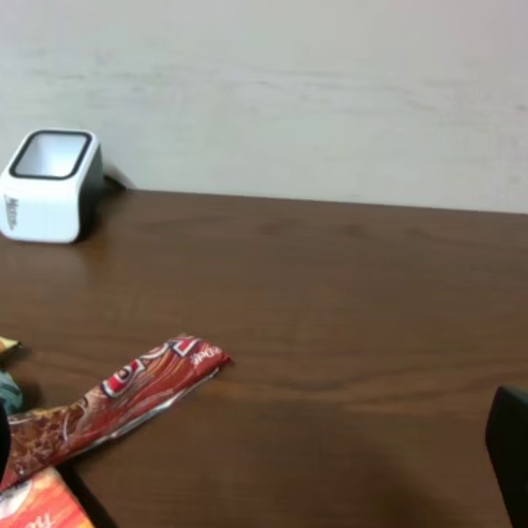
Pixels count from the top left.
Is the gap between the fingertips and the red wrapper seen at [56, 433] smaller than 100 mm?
no
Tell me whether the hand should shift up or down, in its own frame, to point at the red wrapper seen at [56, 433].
down
